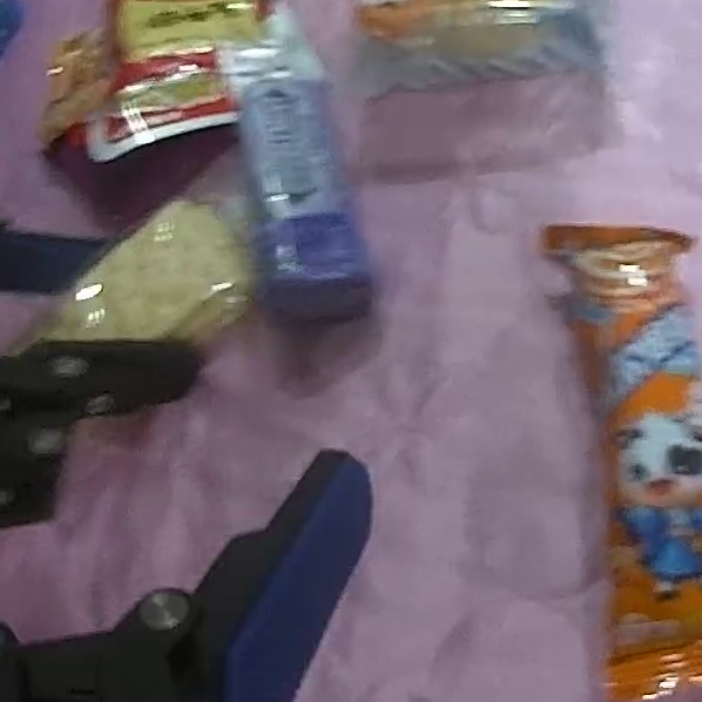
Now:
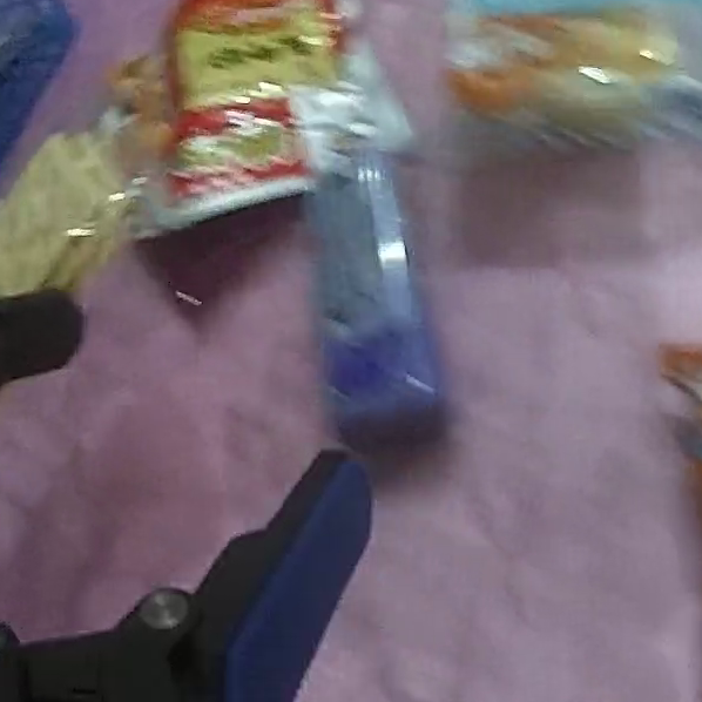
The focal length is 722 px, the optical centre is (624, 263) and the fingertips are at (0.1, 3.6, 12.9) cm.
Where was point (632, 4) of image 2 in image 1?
out of view
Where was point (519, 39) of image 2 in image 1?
out of view
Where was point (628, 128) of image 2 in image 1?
[517, 53]
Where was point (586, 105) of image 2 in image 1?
[477, 30]
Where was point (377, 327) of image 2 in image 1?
[289, 221]
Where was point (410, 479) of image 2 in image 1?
[316, 366]
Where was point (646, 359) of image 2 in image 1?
[532, 246]
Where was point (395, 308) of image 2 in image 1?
[308, 209]
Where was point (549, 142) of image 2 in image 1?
[445, 69]
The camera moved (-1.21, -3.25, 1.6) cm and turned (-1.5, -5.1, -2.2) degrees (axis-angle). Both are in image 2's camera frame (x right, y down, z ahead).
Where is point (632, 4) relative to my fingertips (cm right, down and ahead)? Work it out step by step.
Same point in image 1: out of view, so can't triangulate
Depth ≈ 19.0 cm
Right of the camera ≈ 0.2 cm
Down from the camera ≈ -7.2 cm
From the fingertips = (right, down, depth) - fingertips = (0.2, -7.2, 19.0) - (0.1, 3.6, 12.9) = (0.1, -10.8, 6.1) cm
If I closed now, would that point be between the fingertips? no
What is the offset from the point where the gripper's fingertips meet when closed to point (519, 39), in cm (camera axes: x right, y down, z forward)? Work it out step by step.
Same point in image 1: out of view, so can't triangulate
Depth ≈ 18.2 cm
Right of the camera ≈ -2.8 cm
Down from the camera ≈ -5.9 cm
From the fingertips = (right, down, depth) - fingertips = (-2.8, -5.9, 18.2) - (0.1, 3.6, 12.9) = (-2.9, -9.5, 5.3) cm
If I closed now, would that point be between the fingertips? no
